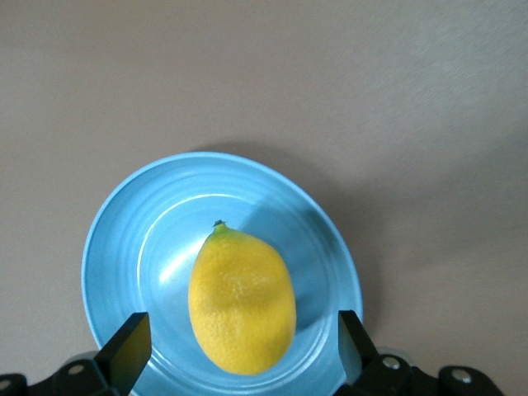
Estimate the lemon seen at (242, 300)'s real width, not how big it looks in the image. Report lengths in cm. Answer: It's about 6.4 centimetres across.
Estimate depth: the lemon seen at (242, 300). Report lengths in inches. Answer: About 6.4 inches from the camera.
